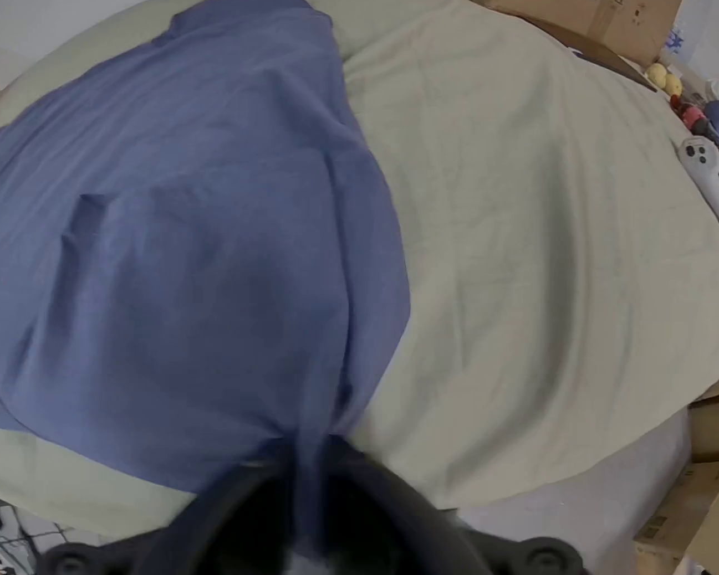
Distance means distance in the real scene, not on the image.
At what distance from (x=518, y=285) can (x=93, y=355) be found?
21.7cm

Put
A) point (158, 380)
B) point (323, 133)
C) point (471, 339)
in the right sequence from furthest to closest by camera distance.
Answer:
point (323, 133) > point (471, 339) > point (158, 380)

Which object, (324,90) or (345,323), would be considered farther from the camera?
(324,90)

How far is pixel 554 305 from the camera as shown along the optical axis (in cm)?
15.2

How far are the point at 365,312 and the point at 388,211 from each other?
2.11 inches

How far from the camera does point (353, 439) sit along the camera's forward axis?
12.2cm

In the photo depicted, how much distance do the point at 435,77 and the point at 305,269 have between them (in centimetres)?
21.3

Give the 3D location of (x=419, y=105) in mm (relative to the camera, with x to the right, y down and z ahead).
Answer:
(48, -133, 208)

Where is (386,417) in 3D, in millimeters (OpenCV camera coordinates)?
(12, 55, 126)

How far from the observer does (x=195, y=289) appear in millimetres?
133

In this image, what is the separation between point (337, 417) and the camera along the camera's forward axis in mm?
120

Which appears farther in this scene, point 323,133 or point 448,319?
point 323,133

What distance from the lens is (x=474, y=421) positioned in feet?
0.41

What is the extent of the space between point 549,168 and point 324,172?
0.523 feet

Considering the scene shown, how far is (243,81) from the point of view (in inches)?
7.42

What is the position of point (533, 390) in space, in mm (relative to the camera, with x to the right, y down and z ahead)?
(85, 47, 133)

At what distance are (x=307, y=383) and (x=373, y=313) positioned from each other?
0.131 ft

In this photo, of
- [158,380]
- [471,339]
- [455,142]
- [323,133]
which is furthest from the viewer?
[455,142]

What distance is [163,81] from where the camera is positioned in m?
0.20

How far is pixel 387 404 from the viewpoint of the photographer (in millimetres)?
129

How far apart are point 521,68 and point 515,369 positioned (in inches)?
12.26

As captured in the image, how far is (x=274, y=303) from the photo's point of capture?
13.2 cm

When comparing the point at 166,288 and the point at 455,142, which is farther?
the point at 455,142
